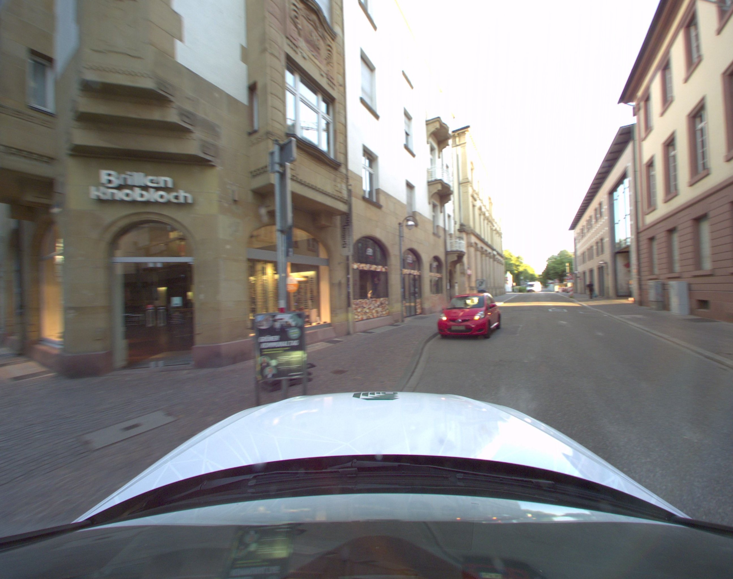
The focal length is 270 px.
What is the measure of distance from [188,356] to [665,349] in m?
11.5

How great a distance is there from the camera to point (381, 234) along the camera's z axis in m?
11.9

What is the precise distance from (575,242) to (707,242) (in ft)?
148

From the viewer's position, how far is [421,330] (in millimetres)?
10439

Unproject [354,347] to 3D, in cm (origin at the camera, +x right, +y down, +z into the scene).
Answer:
(-57, 198, 922)

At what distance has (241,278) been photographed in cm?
618

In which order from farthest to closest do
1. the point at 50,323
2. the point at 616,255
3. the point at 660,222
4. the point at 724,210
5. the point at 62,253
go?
the point at 616,255 → the point at 660,222 → the point at 724,210 → the point at 50,323 → the point at 62,253

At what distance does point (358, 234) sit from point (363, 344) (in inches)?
171

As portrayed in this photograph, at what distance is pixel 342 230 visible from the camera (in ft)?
30.4

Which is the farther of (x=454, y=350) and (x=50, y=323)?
(x=50, y=323)

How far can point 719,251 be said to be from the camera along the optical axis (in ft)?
32.4

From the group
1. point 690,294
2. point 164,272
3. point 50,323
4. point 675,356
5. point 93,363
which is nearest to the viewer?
point 93,363

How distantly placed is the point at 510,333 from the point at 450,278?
13052 mm

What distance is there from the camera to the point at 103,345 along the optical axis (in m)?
5.29

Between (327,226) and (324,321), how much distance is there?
3153mm

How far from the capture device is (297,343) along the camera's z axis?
12.6 ft

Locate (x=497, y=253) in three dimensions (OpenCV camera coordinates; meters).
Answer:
(20.25, -5.45, 44.04)

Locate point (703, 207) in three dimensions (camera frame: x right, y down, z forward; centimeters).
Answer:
(1292, -310, 1067)

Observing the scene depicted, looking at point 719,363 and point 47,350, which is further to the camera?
point 47,350

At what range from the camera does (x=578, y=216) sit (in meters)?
40.4

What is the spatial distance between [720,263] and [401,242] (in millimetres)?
11688

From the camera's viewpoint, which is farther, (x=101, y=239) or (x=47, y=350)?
(x=47, y=350)

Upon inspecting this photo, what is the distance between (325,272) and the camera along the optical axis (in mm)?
9382
